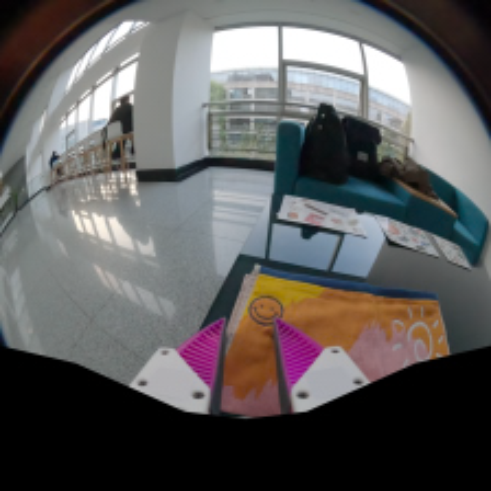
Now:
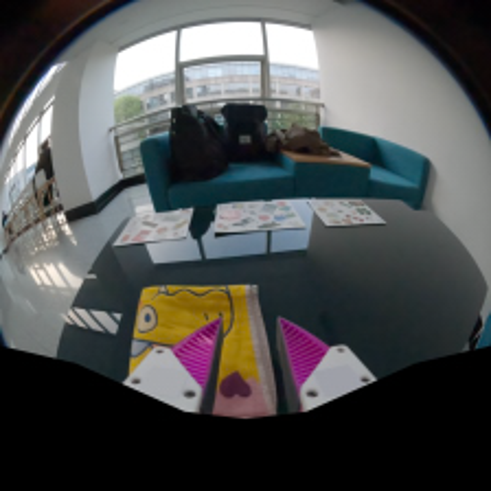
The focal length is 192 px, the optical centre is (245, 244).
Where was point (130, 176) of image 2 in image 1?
[216, 156]
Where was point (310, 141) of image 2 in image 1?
[421, 179]
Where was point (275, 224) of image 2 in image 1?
[423, 248]
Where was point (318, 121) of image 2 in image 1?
[406, 155]
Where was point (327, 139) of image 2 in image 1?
[422, 178]
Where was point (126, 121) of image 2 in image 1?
[221, 102]
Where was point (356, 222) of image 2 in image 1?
[458, 263]
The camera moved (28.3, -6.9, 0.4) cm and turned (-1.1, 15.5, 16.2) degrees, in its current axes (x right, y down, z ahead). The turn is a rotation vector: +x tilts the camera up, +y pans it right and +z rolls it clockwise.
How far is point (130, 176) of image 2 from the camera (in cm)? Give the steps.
In image 1: (216, 156)
Lens distortion: too large to triangulate
Estimated depth ≈ 247.8 cm
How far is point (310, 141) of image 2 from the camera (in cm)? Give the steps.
In image 1: (421, 179)
Lens distortion: too large to triangulate
Estimated depth ≈ 83.6 cm
